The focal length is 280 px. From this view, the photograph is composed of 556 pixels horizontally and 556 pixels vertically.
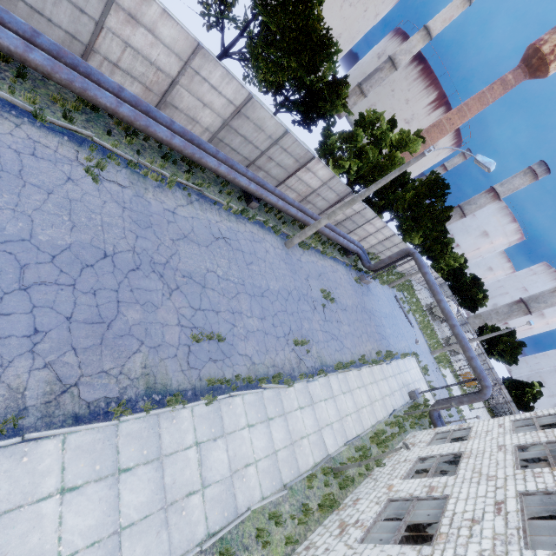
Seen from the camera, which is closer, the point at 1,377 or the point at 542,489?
the point at 1,377

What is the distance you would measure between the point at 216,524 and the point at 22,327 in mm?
6537

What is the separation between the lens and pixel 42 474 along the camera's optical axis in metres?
5.14

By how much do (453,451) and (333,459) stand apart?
5.92 m

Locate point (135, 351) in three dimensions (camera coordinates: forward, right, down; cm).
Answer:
(744, -380, 196)

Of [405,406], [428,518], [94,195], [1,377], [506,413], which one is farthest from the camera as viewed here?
[506,413]

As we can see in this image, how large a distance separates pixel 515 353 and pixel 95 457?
67828 mm

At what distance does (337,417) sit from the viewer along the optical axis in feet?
42.9

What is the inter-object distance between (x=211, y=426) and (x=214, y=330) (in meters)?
3.04

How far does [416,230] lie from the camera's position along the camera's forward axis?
3212 centimetres

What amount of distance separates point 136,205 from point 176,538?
9.48 meters

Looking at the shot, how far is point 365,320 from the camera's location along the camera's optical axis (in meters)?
22.0

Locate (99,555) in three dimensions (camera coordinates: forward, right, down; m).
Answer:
(5.22, -3.35, 5.21)

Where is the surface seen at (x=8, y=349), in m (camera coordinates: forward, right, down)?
(5.56, -5.40, 1.43)

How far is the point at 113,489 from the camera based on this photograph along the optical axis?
229 inches

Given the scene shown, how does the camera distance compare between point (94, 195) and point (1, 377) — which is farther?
point (94, 195)

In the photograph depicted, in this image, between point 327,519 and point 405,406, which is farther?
point 405,406

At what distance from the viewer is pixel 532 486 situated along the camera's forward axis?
26.4 feet

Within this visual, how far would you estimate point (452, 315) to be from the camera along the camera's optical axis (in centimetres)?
2084

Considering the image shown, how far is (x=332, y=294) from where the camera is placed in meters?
19.1

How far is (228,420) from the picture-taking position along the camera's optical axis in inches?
338

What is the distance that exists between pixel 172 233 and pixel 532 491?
13792 mm

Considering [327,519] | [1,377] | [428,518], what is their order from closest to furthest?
1. [1,377]
2. [327,519]
3. [428,518]
